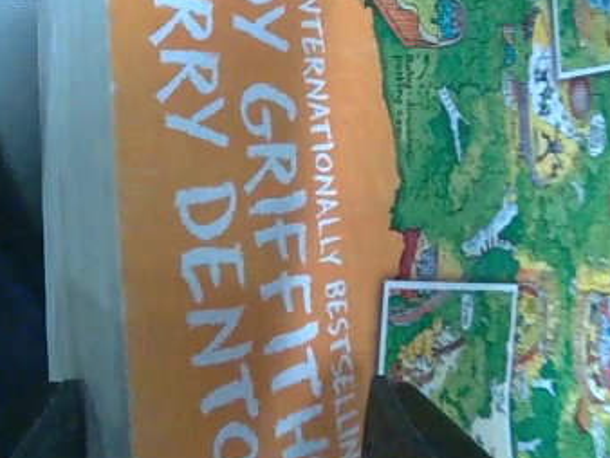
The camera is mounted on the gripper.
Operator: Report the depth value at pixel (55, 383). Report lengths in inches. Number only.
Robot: 3.3
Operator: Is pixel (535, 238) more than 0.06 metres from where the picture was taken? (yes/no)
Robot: yes
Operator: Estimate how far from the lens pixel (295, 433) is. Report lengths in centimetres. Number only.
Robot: 10.2
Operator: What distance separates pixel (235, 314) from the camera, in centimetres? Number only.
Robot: 9.6
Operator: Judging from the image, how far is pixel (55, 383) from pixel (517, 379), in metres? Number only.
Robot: 0.085
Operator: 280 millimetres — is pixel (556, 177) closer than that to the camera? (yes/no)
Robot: yes
